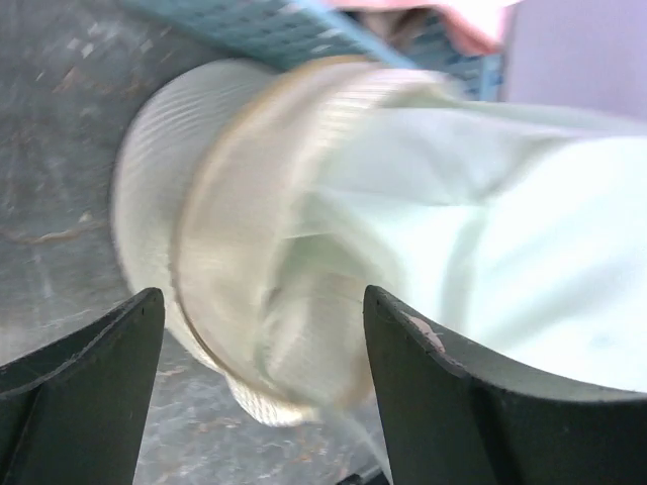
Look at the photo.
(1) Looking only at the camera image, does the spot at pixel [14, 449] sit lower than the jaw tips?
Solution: yes
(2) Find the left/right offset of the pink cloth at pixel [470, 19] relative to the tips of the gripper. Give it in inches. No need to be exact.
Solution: right 5 in
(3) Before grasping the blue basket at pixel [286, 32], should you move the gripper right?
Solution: yes
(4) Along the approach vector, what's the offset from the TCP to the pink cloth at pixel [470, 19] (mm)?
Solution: roughly 215 mm
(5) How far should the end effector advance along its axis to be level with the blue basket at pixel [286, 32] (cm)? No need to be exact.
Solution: roughly 13 cm
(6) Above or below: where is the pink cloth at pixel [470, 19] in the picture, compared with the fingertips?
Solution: above
